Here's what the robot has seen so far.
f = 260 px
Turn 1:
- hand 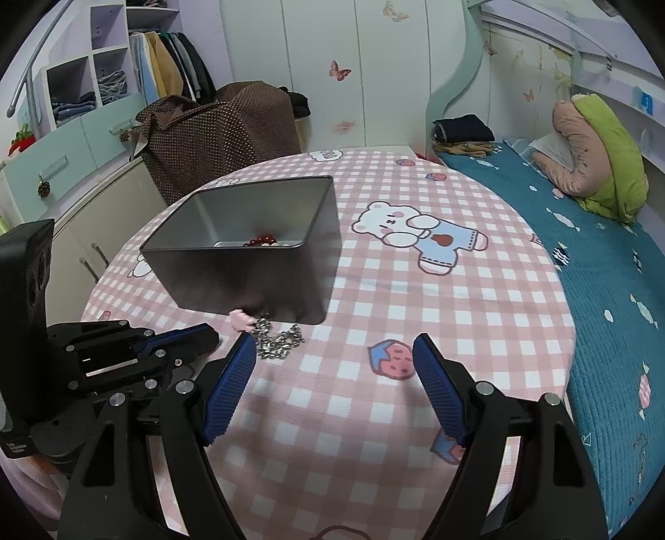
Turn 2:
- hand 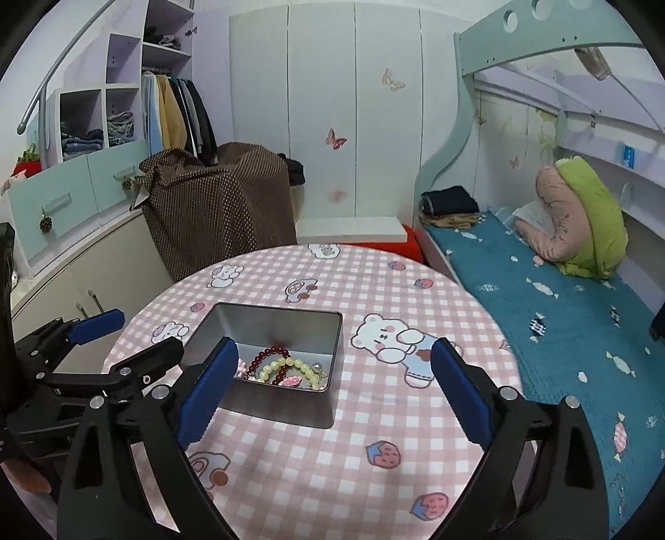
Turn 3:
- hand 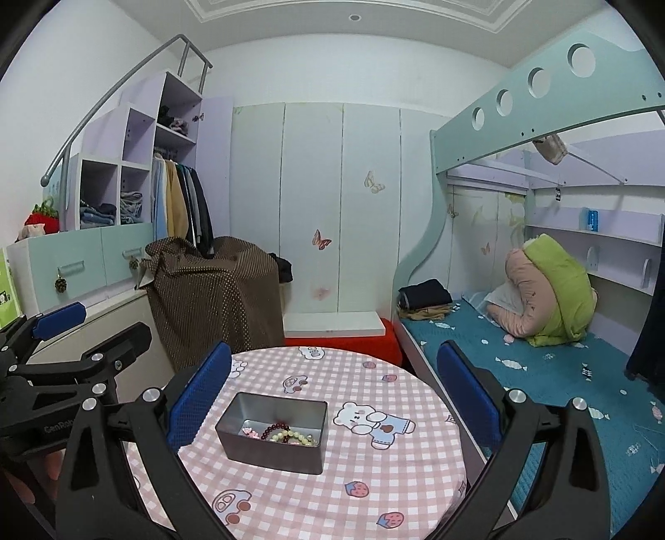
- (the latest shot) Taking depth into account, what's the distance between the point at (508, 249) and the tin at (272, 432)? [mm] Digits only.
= 2026
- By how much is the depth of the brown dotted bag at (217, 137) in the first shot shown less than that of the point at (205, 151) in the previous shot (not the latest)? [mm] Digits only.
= 499
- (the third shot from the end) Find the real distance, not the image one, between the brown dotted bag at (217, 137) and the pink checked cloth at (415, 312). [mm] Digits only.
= 836
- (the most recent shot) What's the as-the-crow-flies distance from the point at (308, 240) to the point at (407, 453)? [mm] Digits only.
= 1478
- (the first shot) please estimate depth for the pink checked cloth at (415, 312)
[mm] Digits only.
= 173
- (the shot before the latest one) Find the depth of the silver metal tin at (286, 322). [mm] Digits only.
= 265
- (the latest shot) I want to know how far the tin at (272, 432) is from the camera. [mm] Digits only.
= 348
